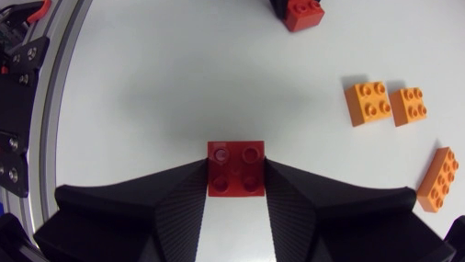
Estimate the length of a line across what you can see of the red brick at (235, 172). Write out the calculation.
Actual size: about 3.2 cm
Endpoints: (235, 141), (235, 197)
Size in pixels = 197 - 141 = 56 px
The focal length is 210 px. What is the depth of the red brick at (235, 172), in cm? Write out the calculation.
Depth = focal length * actual size / size in pixels = 210 * 3.2 / 56 = 12.0 cm
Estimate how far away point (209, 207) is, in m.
0.140
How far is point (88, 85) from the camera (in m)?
0.164
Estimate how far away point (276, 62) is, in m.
0.168
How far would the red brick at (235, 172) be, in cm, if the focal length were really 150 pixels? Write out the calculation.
Depth = focal length * actual size / size in pixels = 150 * 3.2 / 56 = 8.6 cm
